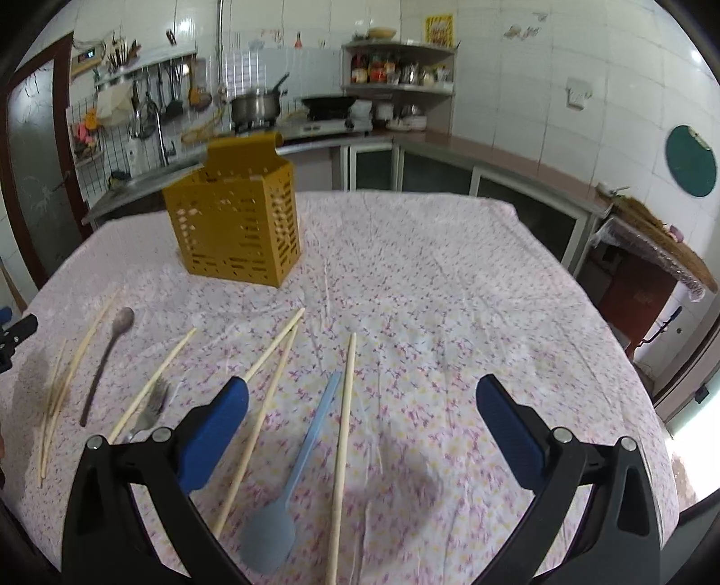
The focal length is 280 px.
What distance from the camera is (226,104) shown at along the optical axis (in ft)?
3.790

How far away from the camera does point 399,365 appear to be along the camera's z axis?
24.0 centimetres

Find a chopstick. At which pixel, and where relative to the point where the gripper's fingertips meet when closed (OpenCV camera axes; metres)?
(342, 450), offset (-0.015, 0.075, 0.049)

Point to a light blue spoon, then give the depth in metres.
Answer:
(292,486), 0.155 metres

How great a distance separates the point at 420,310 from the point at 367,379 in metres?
0.101

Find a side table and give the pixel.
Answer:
(657,252)

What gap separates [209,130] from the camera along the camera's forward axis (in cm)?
119.1

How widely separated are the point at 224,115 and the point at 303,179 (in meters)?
0.692

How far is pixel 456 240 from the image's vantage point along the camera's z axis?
16.23 inches

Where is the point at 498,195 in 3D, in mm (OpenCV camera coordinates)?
(578, -422, 1005)

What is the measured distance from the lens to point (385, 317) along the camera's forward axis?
0.284 m

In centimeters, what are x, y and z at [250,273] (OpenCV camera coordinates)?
(-13.5, -2.8, 32.1)

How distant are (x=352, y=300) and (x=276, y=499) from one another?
0.212 m

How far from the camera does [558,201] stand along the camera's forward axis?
0.771m

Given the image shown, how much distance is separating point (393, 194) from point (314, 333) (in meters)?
0.398

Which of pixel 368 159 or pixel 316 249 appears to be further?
pixel 368 159

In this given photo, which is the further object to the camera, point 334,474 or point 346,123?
point 346,123

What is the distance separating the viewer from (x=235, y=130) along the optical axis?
3.571 ft

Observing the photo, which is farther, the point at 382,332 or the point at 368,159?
the point at 368,159

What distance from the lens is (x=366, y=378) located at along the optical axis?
0.753 ft
